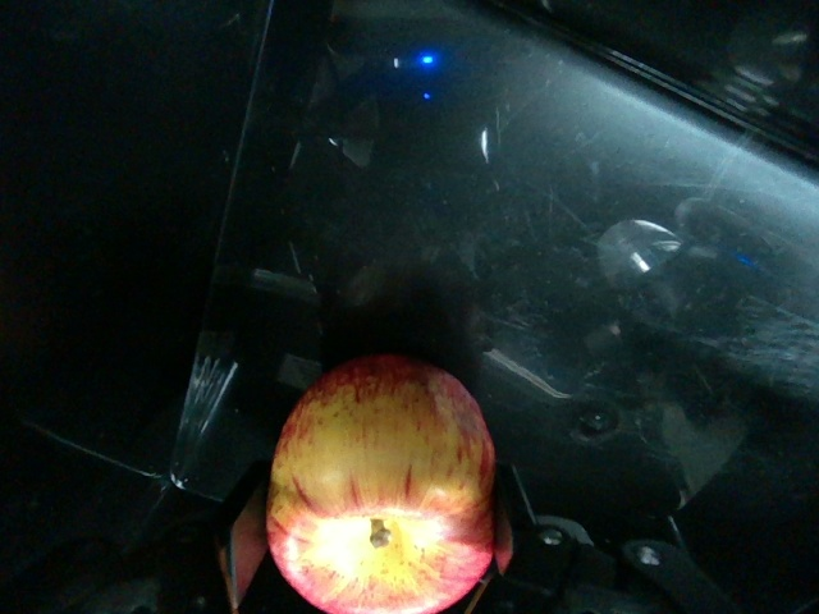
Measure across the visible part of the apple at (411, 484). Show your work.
Actual span ≈ 6.2 cm
Endpoints: (270, 484), (493, 484)
Span in pixels = 493 - 270 = 223 px
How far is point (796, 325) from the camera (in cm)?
16.0
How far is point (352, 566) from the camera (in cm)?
13.5
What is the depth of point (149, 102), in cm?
14.1
